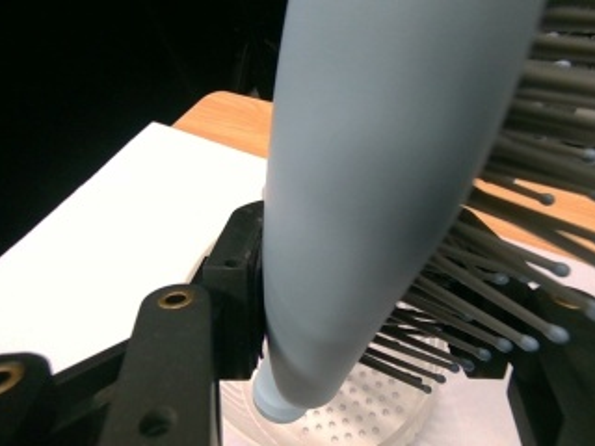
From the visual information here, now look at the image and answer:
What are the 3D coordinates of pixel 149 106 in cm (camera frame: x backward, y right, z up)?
(-118.3, -42.5, 33.6)

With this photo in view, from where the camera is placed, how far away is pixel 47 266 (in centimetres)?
38.8

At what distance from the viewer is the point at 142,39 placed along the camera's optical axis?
1095 mm

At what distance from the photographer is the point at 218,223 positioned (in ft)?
1.208

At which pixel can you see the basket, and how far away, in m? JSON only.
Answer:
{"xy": [369, 409], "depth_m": 0.237}

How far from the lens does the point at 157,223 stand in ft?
1.272

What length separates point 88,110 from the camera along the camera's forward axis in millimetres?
1035

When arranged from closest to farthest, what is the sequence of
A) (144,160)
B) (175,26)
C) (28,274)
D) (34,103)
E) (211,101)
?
(28,274) → (144,160) → (211,101) → (34,103) → (175,26)

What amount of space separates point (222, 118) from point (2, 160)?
687mm

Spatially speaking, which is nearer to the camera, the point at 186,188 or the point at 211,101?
the point at 186,188

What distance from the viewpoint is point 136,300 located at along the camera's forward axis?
1.105 feet

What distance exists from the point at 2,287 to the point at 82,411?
0.404 meters

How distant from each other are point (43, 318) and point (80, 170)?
829 mm

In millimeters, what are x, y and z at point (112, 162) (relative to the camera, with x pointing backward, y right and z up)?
(-466, -209, 68)

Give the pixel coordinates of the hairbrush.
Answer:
(369, 186)

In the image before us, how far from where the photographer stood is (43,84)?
92.8 cm

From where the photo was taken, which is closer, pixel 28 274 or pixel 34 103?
pixel 28 274

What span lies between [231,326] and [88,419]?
0.027 m

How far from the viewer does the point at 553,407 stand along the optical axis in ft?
0.183
